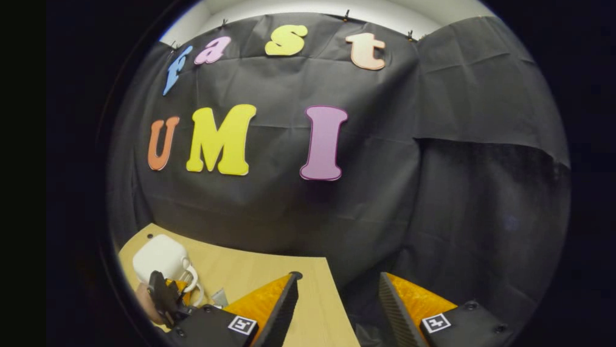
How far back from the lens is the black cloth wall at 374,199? Around 0.850 meters.
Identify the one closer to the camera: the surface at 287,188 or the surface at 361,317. That would be the surface at 287,188.
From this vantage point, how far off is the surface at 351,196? Depth: 0.837 meters.
